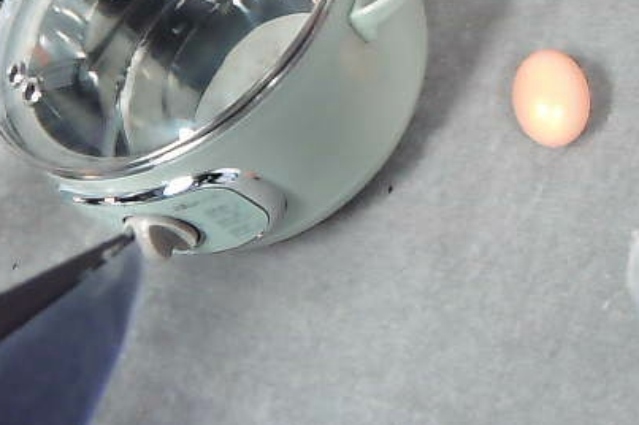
Q: Is the robot's tool lined up with the small brown-orange egg at (550,84), allowing 5 cm of error?
A: no
Q: How far is the lid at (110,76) from my fingertips? Tell me briefly.
A: Something like 39.0 cm.
Q: how much further forward from the gripper tips to the pot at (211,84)
Tell me briefly.
A: 36.8 cm or so.
Q: Would the gripper still be short of the small brown-orange egg at (550,84) after advancing 38 cm in the direction it points?
A: no
Q: how far is the pot off the gripper centerline, left or right? Answer in a sentence.
A: I'd say 13.5 cm left.
